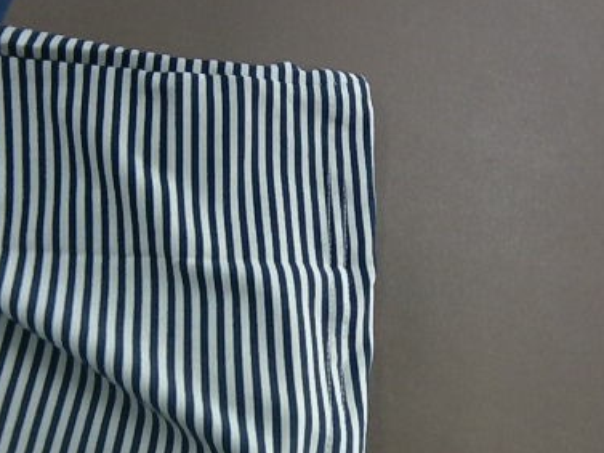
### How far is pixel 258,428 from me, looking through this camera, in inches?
10.4

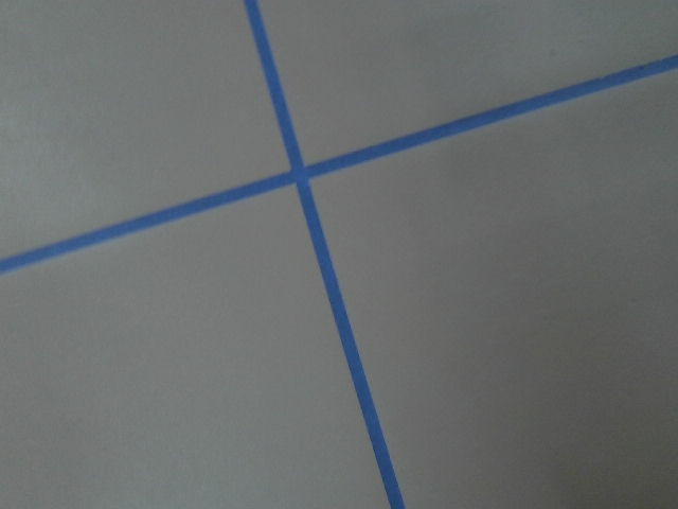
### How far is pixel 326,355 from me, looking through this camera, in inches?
14.2

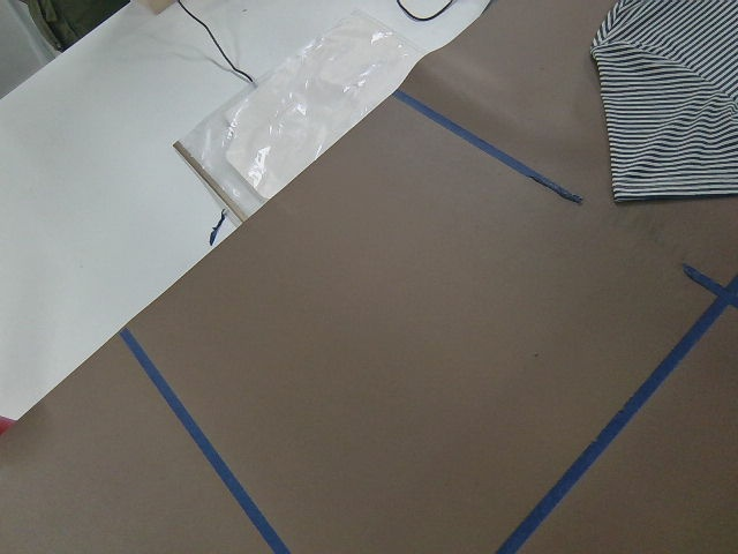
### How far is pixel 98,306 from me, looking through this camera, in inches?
28.3

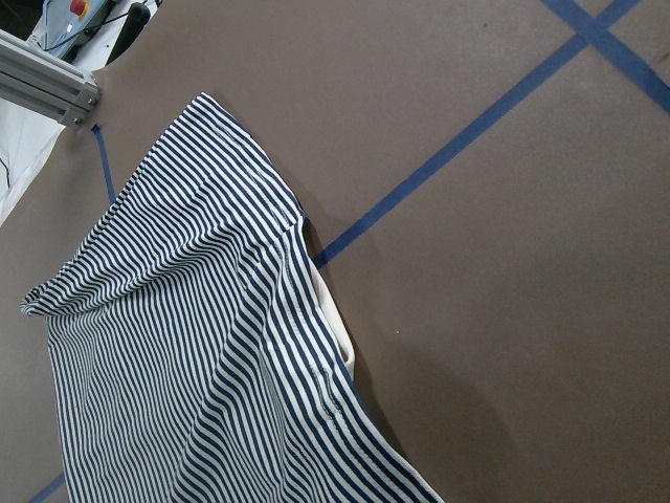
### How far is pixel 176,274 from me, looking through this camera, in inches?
16.2

